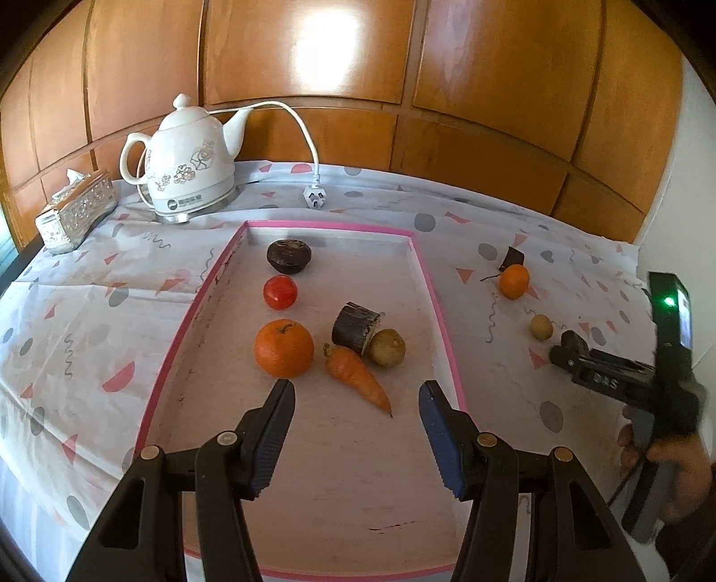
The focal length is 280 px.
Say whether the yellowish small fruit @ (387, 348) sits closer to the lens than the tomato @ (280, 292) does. Yes
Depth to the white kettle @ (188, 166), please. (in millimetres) 287 millimetres
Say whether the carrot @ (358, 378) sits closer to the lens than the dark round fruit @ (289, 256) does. Yes
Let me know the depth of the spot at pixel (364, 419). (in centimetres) 16.7 centimetres
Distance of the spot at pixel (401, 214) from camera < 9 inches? No
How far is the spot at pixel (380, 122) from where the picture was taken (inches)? 15.7 inches
